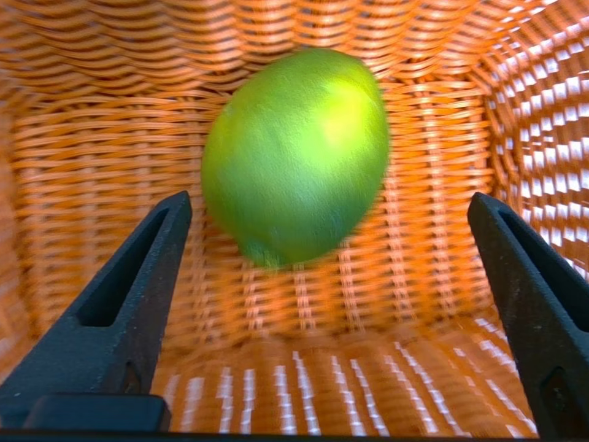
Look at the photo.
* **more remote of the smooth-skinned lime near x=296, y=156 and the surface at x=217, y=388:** The surface at x=217, y=388.
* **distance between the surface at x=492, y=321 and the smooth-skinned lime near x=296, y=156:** 133 millimeters.
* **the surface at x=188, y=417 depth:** 154 millimeters.
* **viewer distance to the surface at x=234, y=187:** 146 millimeters.
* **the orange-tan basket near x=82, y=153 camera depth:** 185 millimeters.
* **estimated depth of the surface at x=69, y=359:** 68 millimeters.
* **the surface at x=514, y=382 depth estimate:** 162 millimeters.
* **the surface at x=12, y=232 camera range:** 179 millimeters.
